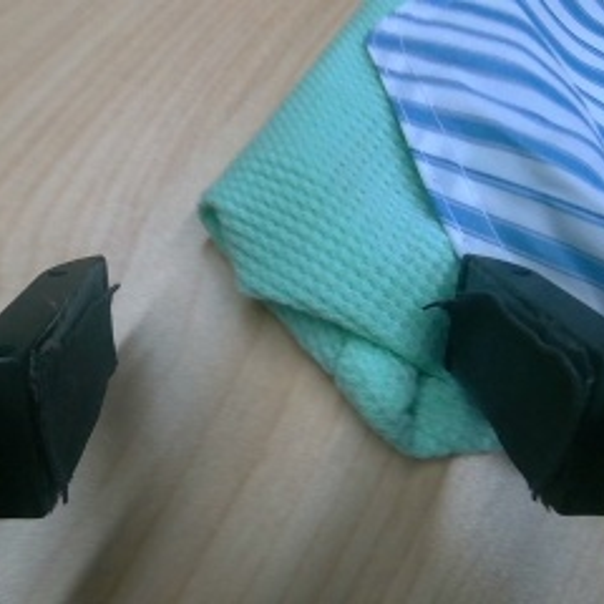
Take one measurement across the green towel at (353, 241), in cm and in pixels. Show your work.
True span: about 3.8 cm
Endpoints: (234, 269), (438, 223)
Apparent span = sqrt((438 - 234)^2 + (269 - 223)^2) = 209 px
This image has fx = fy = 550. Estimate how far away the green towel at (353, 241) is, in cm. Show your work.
Distance = focal length * true span / apparent span = 550 * 3.8 / 209 = 10.0 cm
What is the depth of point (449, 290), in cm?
9.7
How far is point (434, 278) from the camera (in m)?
0.096
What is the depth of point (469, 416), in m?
0.090
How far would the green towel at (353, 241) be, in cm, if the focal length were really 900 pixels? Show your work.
Distance = focal length * true span / apparent span = 900 * 3.8 / 209 = 16.4 cm
